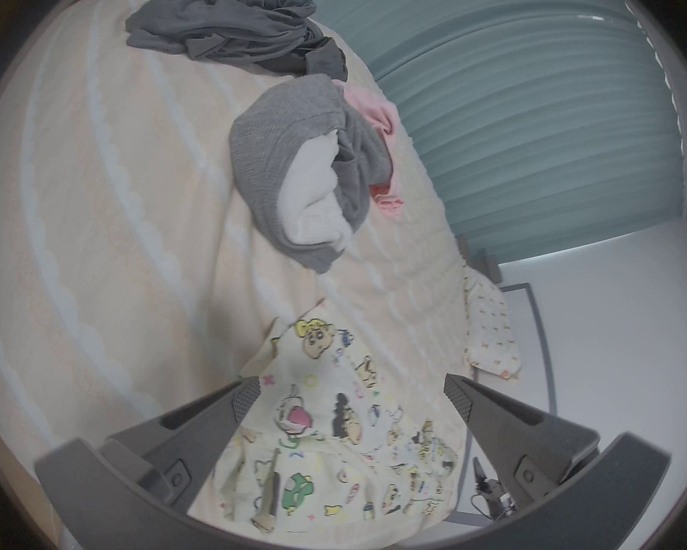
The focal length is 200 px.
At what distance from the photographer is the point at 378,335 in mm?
281

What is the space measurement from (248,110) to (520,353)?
1.42 metres

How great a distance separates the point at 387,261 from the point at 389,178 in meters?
0.15

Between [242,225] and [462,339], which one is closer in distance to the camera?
[242,225]

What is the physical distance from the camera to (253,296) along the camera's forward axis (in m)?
0.16

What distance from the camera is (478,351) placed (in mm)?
771

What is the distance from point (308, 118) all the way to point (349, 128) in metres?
0.10

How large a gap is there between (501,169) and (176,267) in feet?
5.32

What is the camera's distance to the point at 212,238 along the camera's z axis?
143 mm

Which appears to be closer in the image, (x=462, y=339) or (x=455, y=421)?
(x=455, y=421)

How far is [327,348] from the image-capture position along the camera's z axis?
0.19 m

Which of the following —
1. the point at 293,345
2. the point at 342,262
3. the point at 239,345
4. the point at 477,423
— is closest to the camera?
the point at 477,423

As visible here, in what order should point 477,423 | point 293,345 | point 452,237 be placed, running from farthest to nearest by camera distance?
point 452,237, point 293,345, point 477,423

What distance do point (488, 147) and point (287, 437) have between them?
1.58m

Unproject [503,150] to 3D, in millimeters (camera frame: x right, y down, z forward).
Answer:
(1014, -813, 912)

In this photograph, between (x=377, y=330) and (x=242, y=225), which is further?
(x=377, y=330)

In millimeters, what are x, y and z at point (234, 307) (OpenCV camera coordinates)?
(-86, 25, 144)

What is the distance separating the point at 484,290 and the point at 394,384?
1.09m

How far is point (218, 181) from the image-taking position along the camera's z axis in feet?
0.50

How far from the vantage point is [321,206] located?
0.18 meters

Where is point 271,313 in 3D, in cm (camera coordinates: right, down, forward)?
(-6.4, 3.3, 16.8)

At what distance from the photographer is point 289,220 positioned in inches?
6.12

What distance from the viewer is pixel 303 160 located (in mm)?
148
